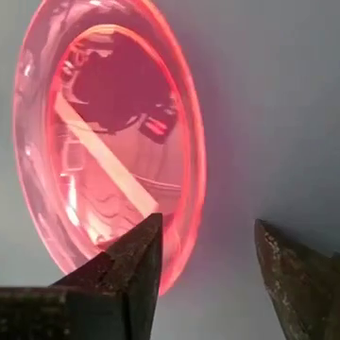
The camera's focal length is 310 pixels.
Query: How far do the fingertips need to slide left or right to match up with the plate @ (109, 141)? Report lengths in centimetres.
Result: left: 4.6 cm
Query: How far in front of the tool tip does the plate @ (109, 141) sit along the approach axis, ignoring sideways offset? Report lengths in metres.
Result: around 0.062 m
